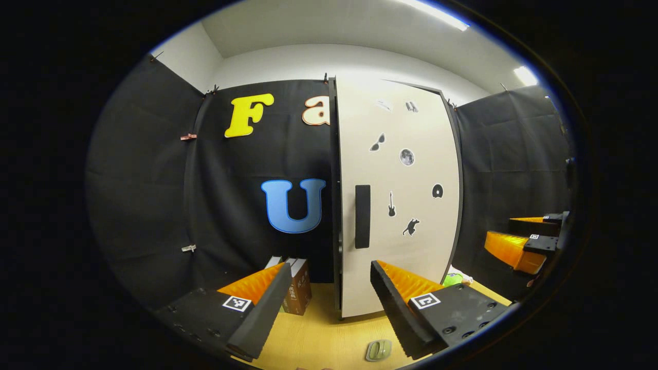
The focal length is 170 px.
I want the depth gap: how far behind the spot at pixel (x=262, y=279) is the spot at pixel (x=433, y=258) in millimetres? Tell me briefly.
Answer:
Looks like 258 mm.
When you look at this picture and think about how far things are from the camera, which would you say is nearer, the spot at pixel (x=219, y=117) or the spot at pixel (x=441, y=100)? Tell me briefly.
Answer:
The spot at pixel (x=441, y=100), I think.
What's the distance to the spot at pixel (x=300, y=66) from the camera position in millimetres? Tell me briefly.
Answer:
Maybe 804 mm.
